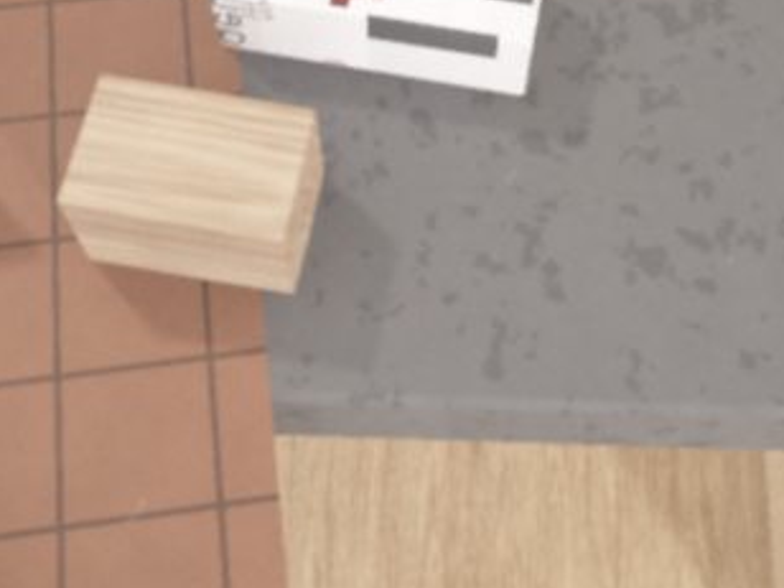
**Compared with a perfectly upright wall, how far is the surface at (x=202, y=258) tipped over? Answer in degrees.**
0

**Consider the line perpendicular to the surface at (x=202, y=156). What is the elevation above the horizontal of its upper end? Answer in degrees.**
90

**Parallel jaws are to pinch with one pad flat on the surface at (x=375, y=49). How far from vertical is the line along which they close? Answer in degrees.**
90

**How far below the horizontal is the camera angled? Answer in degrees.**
68

